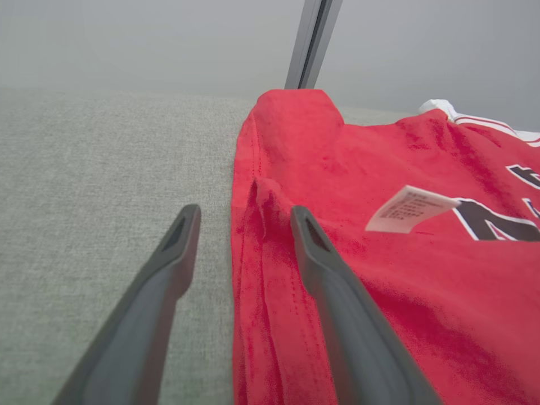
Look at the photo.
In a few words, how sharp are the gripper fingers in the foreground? Blurry and out of focus
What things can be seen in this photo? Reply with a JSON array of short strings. ["red garment with black and white lettering", "white label with small print", "two grey gripper fingers", "grey textured surface", "pale grey background with a metallic strip"]
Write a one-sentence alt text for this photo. A gripper's two grey fingers reach over the edge of a red garment lying on a grey surface.
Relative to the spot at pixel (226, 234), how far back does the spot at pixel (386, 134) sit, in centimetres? around 10.5 cm
